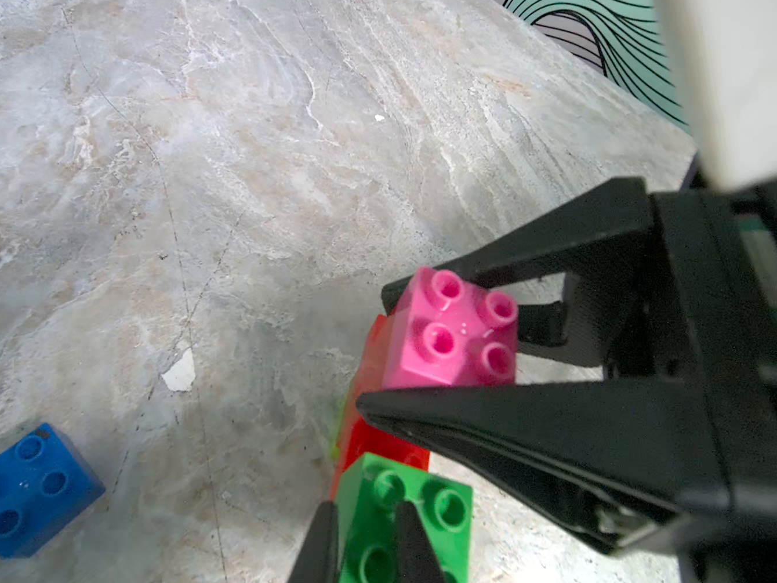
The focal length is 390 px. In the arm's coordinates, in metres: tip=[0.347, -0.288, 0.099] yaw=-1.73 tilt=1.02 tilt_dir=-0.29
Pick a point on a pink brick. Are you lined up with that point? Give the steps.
Pink brick: at (456, 321)
Spot straight below the gripper: (362, 514)
Offset right in the picture ≈ 0.021 m
Offset up in the picture ≈ 0.041 m
Picture right, in the arm's axes = (cos(yaw), sin(yaw)) = (cos(-1.73), sin(-1.73)) = (-0.159, -0.987)
Picture up, in the arm's axes = (-sin(yaw), cos(yaw)) = (0.987, -0.159)
Move = offset right × picture right + offset up × picture up = 0.021 × (-0.159, -0.987) + 0.041 × (0.987, -0.159) = (0.037, -0.027) m
New position = tip + move = (0.347, -0.288) + (0.037, -0.027) = (0.384, -0.315) m
Length of the move = √(0.037² + (-0.027)²) = 0.046 m
Lined up (within 0.02 m)? 0.046 ≥ 0.02, so no
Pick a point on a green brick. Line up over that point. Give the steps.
Green brick: at (382, 482)
Spot straight below the gripper: (362, 514)
Offset right in the picture ≈ 0.004 m
Offset up in the picture ≈ 0.007 m
Picture right, in the arm's axes = (cos(yaw), sin(yaw)) = (cos(-1.73), sin(-1.73)) = (-0.159, -0.987)
Picture up, in the arm's axes = (-sin(yaw), cos(yaw)) = (0.987, -0.159)
Move = offset right × picture right + offset up × picture up = 0.004 × (-0.159, -0.987) + 0.007 × (0.987, -0.159) = (0.006, -0.005) m
New position = tip + move = (0.347, -0.288) + (0.006, -0.005) = (0.353, -0.293) m
Length of the move = √(0.006² + (-0.005)²) = 0.008 m
Lined up before the move (within 0.02 m)? 0.008 < 0.02, so yes
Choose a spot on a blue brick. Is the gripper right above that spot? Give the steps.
Blue brick: at (26, 495)
Spot straight below the gripper: (362, 514)
Offset right in the picture ≈ -0.108 m
Offset up in the picture ≈ 0.009 m
Picture right, in the arm's axes = (cos(yaw), sin(yaw)) = (cos(-1.73), sin(-1.73)) = (-0.159, -0.987)
Picture up, in the arm's axes = (-sin(yaw), cos(yaw)) = (0.987, -0.159)
Move = offset right × picture right + offset up × picture up = -0.108 × (-0.159, -0.987) + 0.009 × (0.987, -0.159) = (0.026, 0.105) m
New position = tip + move = (0.347, -0.288) + (0.026, 0.105) = (0.373, -0.183) m
Length of the move = √(0.026² + 0.105²) = 0.108 m
Lined up (within 0.02 m)? 0.108 ≥ 0.02, so no
